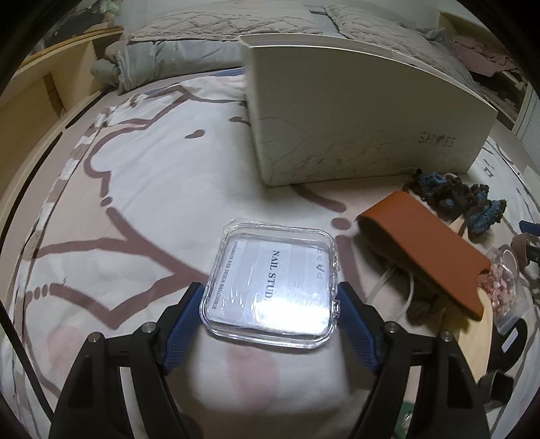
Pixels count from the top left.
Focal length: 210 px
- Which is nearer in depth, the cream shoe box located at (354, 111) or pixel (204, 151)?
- Going with the cream shoe box located at (354, 111).
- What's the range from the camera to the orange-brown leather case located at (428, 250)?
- Approximately 3.8 in.
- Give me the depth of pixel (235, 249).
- 5.0 in from the camera.
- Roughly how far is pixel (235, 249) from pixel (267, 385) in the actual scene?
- 3.3 in or so.
